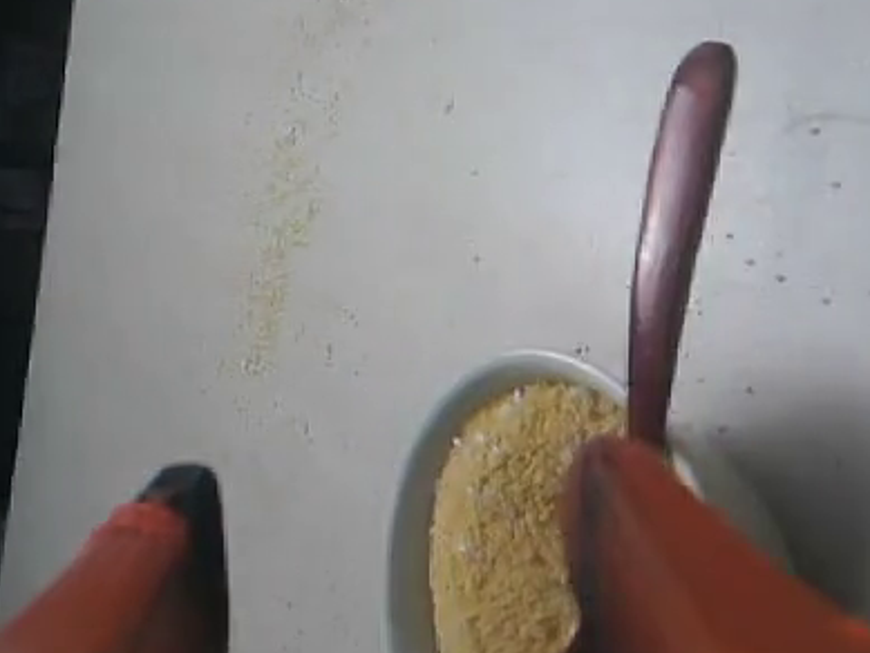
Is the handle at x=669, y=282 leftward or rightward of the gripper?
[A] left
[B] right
B
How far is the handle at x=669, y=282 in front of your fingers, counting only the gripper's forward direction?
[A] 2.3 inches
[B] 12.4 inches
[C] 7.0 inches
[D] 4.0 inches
D
